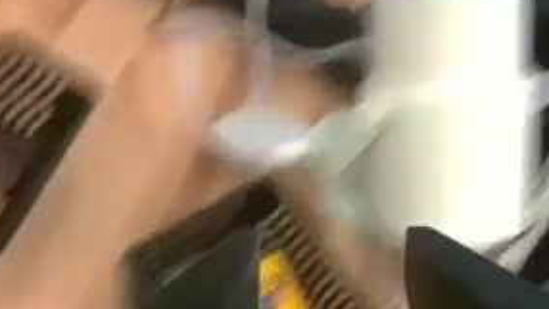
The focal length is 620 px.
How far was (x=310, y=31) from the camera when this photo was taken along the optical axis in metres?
0.479

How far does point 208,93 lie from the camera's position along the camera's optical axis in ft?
1.452

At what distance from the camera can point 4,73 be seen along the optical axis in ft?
1.083

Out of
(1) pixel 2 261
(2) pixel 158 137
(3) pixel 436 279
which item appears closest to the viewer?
(3) pixel 436 279

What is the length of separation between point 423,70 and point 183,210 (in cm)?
16.7

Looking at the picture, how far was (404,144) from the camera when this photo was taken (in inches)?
14.11

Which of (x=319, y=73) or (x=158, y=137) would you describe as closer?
(x=158, y=137)

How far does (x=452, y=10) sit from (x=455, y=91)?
4.4 cm

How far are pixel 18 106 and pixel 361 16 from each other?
0.836 feet

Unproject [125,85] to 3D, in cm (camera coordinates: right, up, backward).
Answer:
(-9.8, 4.6, -41.0)

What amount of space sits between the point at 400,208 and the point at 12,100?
0.229 m

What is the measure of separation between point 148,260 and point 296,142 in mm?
131

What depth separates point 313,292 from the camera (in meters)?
0.365

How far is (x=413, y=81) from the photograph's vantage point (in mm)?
349

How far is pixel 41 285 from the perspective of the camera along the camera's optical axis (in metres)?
0.324

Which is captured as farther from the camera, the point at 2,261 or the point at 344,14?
the point at 344,14

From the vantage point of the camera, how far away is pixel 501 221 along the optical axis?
36.4 cm

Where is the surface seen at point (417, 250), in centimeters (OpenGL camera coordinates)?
(2.3, -1.5, -9.9)

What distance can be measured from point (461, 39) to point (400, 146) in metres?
0.069

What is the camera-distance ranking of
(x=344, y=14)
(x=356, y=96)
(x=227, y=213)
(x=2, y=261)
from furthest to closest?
(x=356, y=96), (x=344, y=14), (x=227, y=213), (x=2, y=261)

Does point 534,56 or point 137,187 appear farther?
point 534,56

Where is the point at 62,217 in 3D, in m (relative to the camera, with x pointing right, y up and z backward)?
(-0.118, -0.035, -0.348)

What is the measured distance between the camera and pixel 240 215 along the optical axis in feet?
1.191
